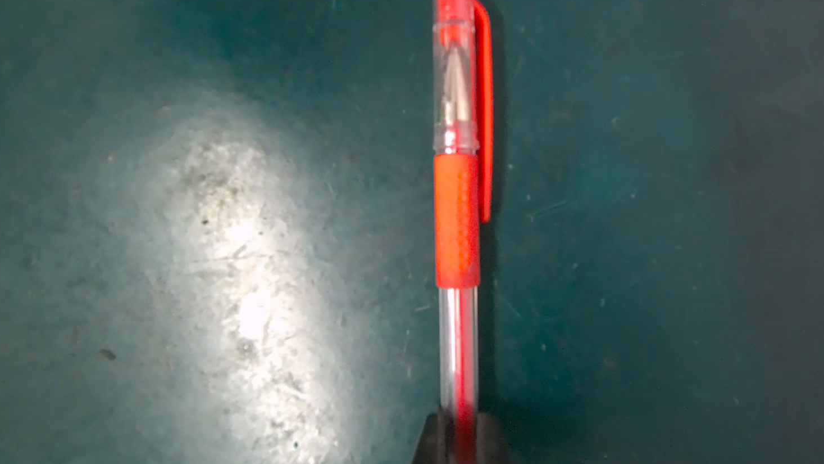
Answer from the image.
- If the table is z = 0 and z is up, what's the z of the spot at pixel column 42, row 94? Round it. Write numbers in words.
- zero centimetres
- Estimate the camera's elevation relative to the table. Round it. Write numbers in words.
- ten centimetres
